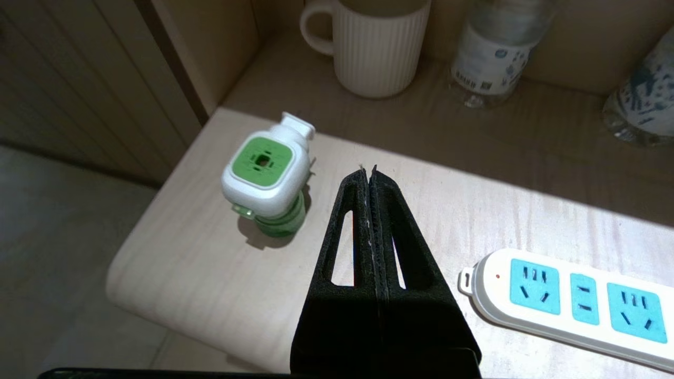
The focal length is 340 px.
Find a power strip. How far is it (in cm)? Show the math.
Position in the image: (568, 302)
Endpoints: (561, 341), (582, 266)
Span in pixels = sqrt((582 - 561)^2 + (341 - 266)^2) = 78 px
Physical span ≈ 5.5 cm
Depth = focal length * physical span / span in pixels = 340 * 5.5 / 78 = 24.0 cm
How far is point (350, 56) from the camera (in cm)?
33.6
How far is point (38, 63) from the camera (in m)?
0.76
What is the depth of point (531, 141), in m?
0.34
